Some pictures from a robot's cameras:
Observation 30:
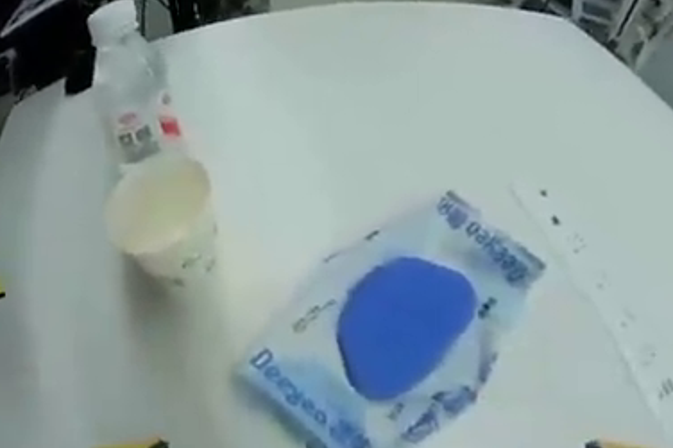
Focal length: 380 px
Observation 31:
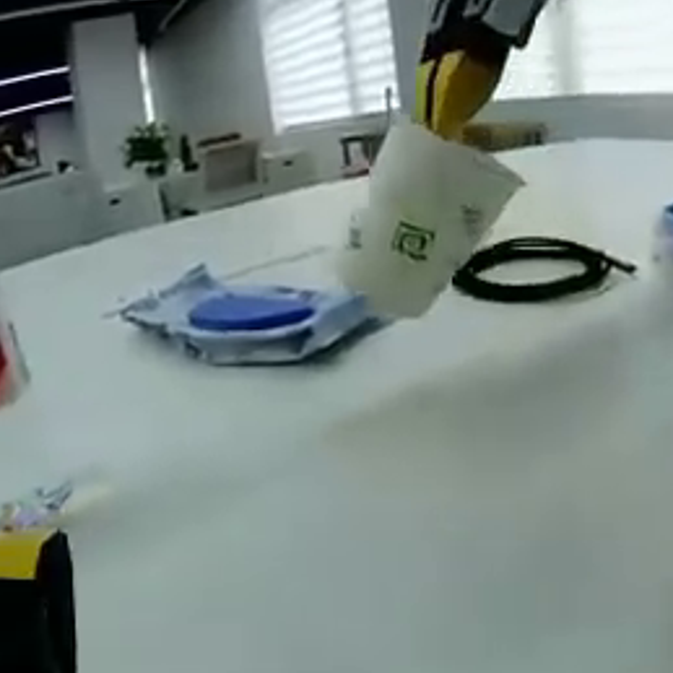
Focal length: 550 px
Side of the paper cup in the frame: right.
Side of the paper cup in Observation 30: left.
